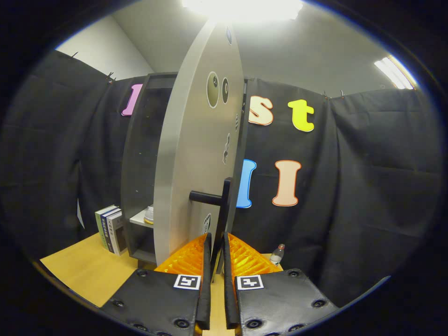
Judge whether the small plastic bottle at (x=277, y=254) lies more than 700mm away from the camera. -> No
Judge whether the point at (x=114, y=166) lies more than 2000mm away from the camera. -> No
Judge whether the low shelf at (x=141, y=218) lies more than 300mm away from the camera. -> Yes
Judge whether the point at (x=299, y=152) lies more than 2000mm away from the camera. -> No
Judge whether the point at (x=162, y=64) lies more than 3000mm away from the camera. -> No
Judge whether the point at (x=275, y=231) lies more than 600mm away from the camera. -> Yes
